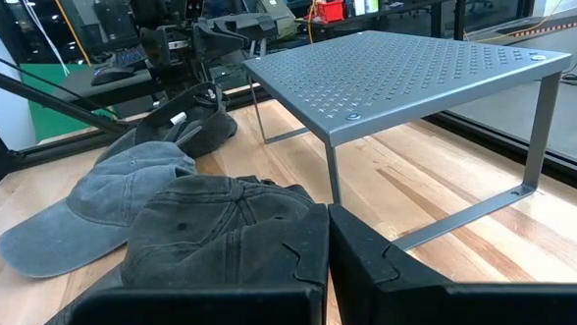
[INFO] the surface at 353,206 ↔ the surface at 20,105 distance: 382 centimeters.
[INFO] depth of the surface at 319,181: 41 centimeters.
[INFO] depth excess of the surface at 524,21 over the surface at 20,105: 120 centimeters.
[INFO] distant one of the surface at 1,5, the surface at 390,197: The surface at 1,5.
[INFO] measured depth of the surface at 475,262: 25 centimeters.
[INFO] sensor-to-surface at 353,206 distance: 35 centimeters.
